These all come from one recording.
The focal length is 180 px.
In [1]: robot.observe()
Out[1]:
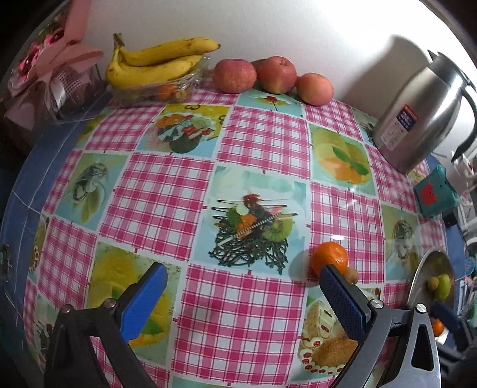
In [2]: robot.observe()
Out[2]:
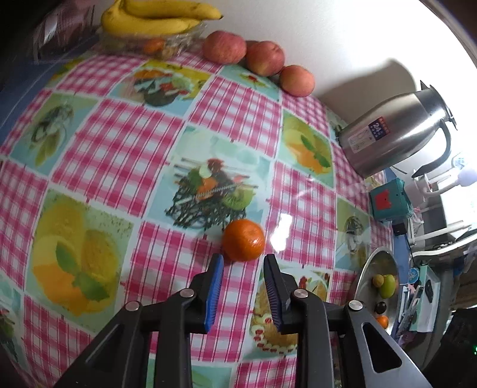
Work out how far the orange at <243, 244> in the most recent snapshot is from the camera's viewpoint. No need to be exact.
The depth is 15 centimeters.

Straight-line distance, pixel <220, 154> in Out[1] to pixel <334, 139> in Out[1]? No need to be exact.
Close to 19 centimeters.

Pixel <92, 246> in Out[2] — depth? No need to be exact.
Approximately 12 centimeters.

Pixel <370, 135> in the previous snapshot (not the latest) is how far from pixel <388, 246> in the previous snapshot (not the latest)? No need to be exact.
Around 24 centimeters, point to point.

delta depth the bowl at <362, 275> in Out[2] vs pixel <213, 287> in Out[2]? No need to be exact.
Depth difference is 13 centimeters.

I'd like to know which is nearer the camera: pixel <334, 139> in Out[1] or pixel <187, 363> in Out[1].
I'd say pixel <187, 363> in Out[1].

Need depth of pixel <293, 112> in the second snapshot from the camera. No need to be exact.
Roughly 28 centimeters from the viewpoint.

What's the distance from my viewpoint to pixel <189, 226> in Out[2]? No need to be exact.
I'd estimate 17 centimeters.

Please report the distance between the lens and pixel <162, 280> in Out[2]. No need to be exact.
Estimated at 14 centimeters.

